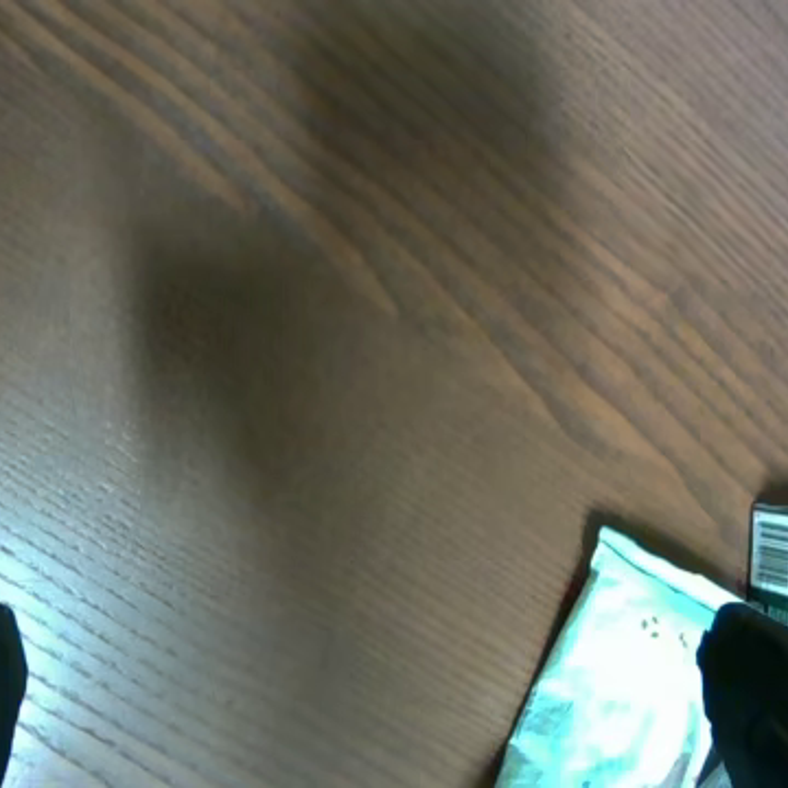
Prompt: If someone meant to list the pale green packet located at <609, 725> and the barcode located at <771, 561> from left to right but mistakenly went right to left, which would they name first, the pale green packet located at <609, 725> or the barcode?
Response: The barcode

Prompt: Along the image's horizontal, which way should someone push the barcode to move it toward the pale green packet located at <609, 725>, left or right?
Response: Left

